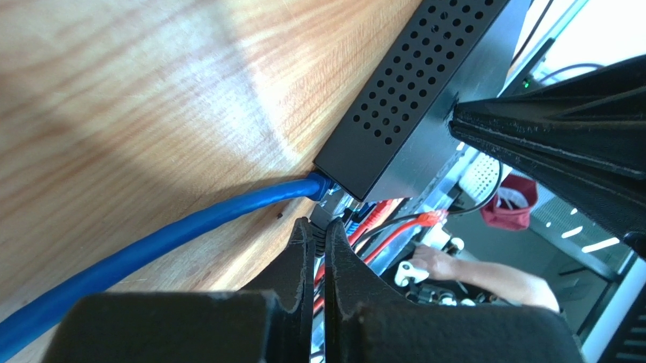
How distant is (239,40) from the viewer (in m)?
0.069

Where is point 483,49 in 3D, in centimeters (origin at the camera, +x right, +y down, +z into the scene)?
(5.8, -4.8, 12.5)

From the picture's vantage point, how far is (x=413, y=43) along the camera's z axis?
0.121 metres

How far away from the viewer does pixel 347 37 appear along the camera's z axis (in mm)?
99

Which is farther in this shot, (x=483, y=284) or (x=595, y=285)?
(x=595, y=285)

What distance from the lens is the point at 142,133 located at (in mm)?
65

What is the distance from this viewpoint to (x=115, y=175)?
6.7 cm

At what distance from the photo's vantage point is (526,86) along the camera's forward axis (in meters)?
0.524

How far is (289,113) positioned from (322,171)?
3.9cm

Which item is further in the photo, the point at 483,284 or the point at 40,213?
the point at 483,284

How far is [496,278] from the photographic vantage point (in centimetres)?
91.8

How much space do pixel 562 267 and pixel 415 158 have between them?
4.291 m

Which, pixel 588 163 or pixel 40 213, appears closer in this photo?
pixel 40 213

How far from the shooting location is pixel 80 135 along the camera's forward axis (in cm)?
5.6

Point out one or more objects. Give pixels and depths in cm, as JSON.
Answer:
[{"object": "blue plug", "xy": [319, 185], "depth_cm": 13.8}]

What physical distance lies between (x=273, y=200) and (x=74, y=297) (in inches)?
2.31

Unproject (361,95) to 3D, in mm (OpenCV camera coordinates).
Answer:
(14, -32, 129)

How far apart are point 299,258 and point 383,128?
2.23 inches
